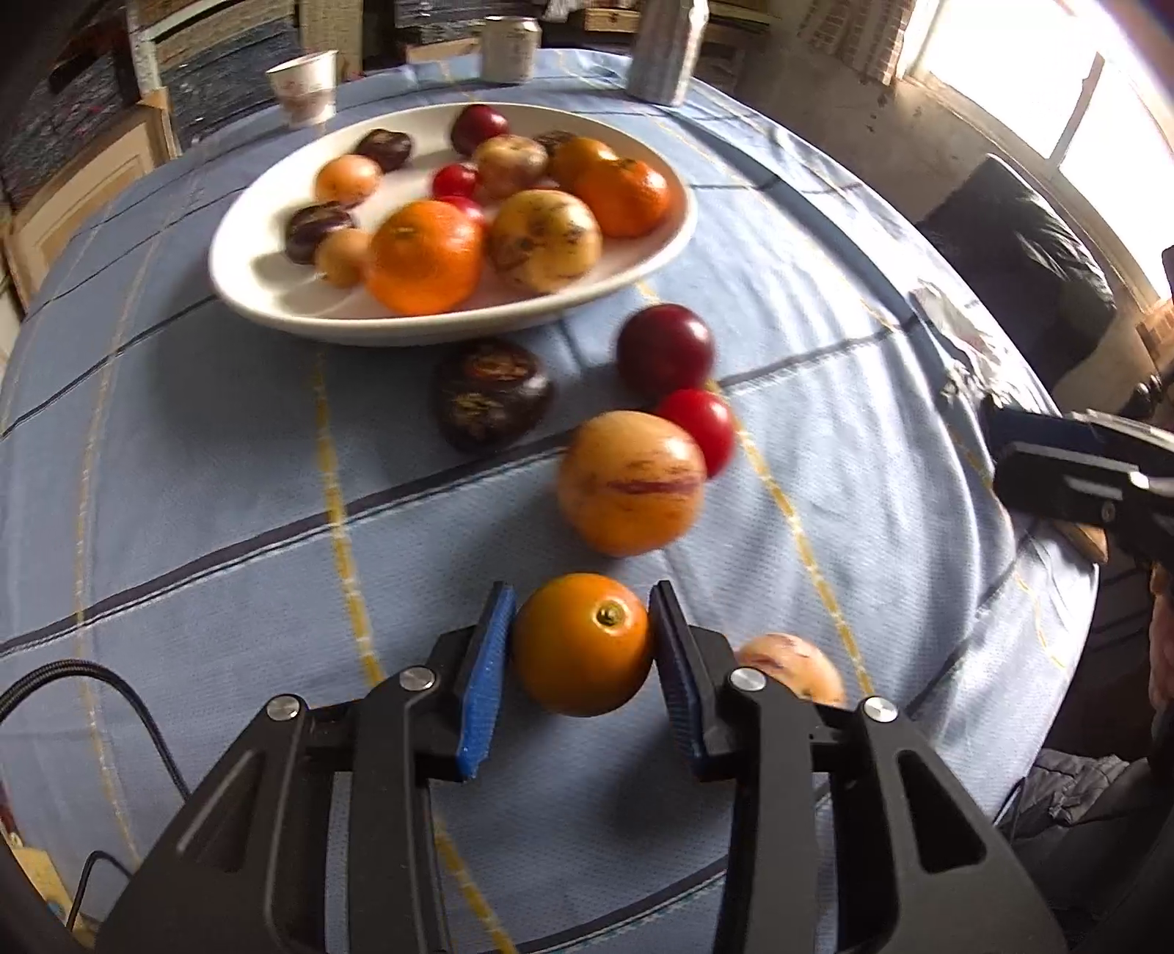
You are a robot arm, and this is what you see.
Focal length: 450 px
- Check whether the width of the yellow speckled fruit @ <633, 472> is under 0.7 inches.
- no
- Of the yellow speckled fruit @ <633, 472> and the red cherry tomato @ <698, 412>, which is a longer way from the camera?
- the red cherry tomato
